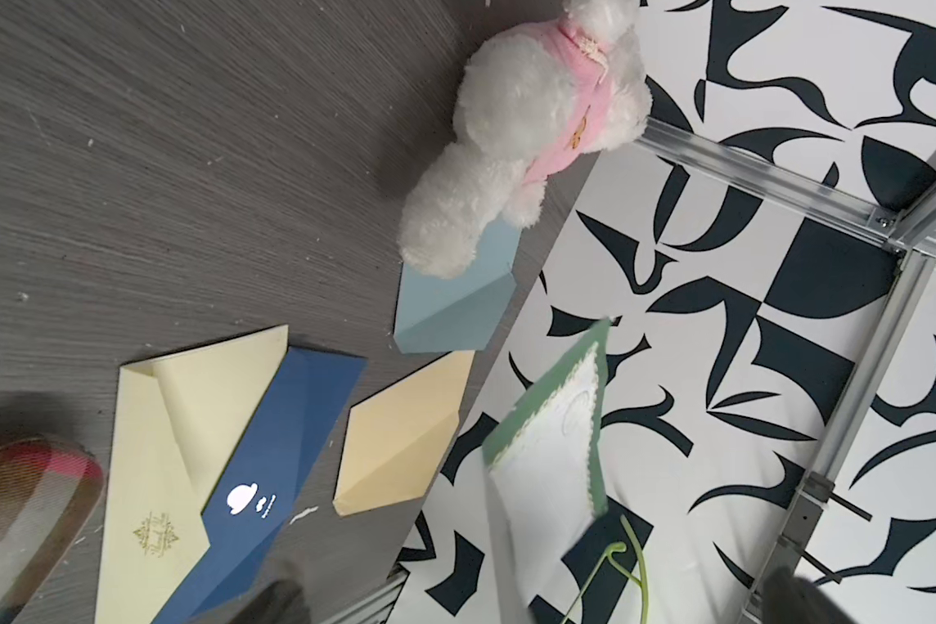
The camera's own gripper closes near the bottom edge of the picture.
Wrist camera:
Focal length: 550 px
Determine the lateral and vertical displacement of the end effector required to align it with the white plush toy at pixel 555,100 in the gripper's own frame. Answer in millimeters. 15 millimeters to the right, 41 millimeters up
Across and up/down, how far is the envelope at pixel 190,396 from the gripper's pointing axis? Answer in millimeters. 212 millimeters to the left, 116 millimeters down
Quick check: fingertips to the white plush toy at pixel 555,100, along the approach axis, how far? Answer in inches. 10.8 inches
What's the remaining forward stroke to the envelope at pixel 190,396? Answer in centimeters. 21.9 centimeters
